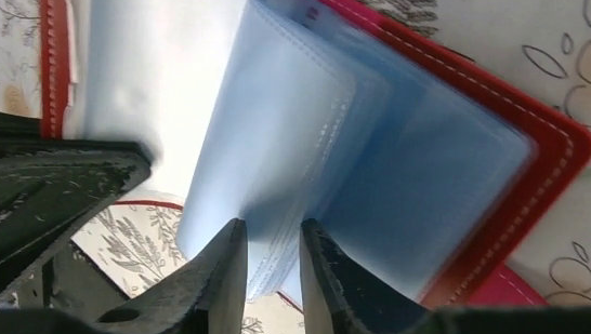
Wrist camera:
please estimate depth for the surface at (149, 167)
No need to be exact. 0.17 m
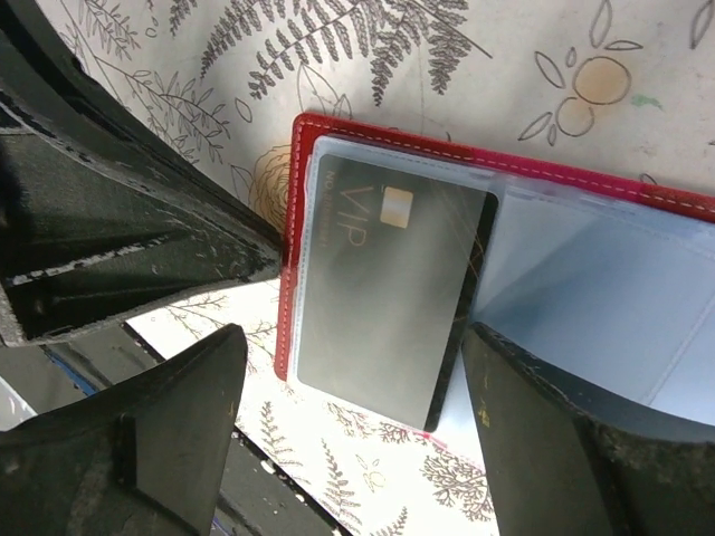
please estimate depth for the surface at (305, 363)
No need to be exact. 0.18 m
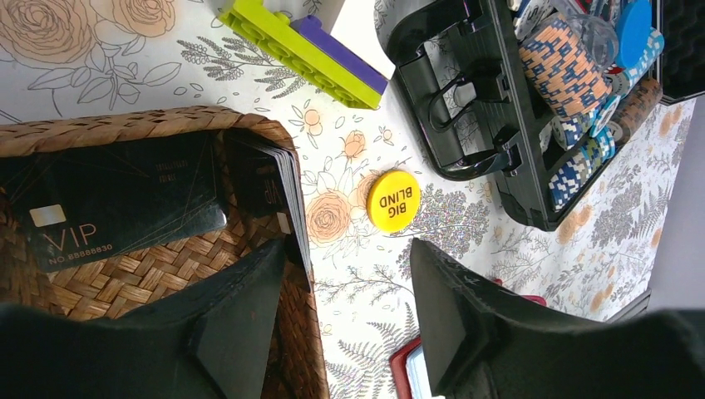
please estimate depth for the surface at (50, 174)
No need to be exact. 0.16 m
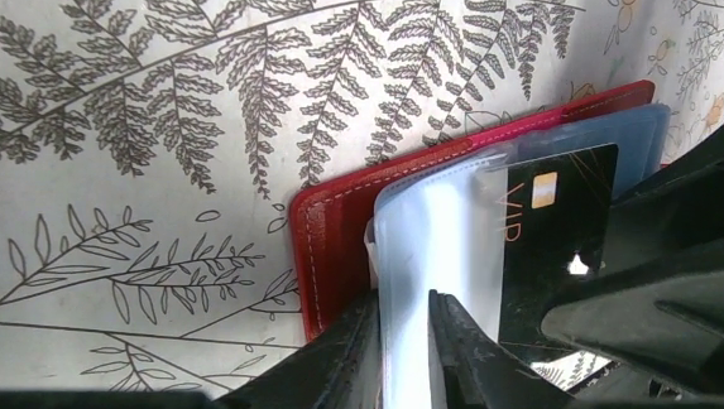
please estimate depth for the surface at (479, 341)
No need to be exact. 0.10 m
